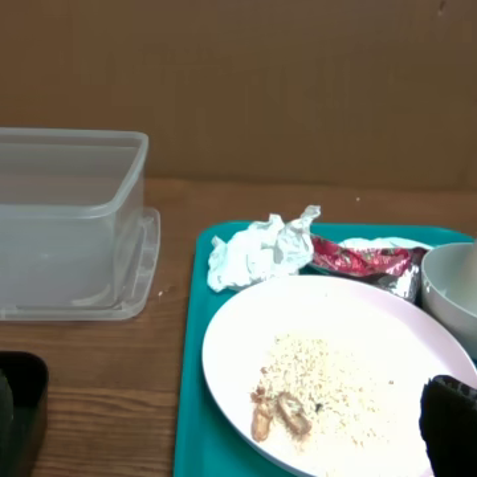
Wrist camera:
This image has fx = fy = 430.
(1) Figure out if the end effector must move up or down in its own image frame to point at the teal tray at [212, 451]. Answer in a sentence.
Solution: In the camera picture, the vertical way to aim at the teal tray at [212, 451] is down.
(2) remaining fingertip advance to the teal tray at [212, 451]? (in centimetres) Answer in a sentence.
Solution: The axial distance from the jaws to the teal tray at [212, 451] is 10 cm.
